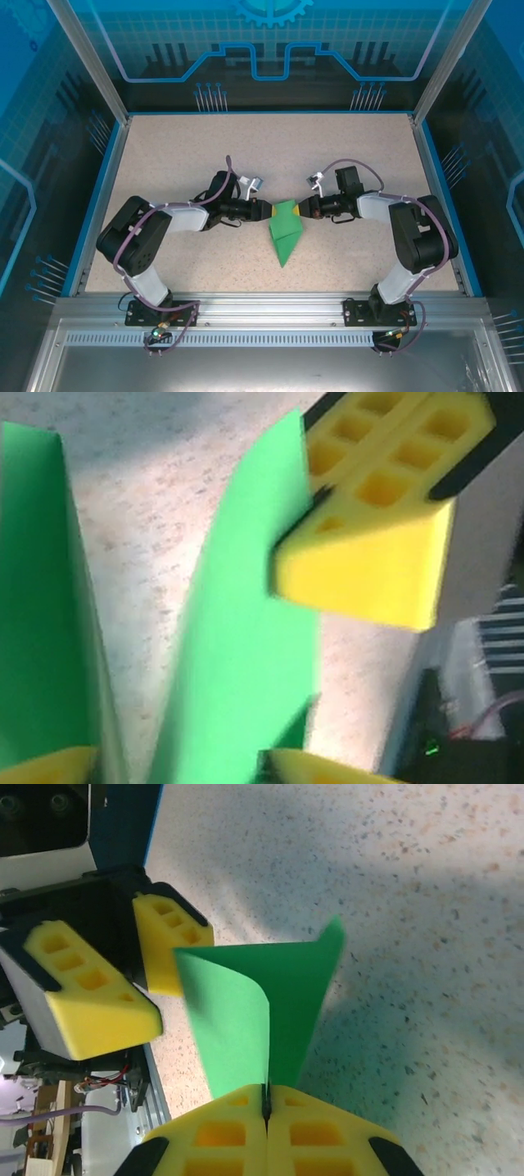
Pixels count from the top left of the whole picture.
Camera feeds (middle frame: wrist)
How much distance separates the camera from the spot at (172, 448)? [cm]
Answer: 23.4 cm
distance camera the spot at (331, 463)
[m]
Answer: 0.148 m
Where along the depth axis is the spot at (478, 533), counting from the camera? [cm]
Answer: 14.3 cm
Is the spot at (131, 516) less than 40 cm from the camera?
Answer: yes
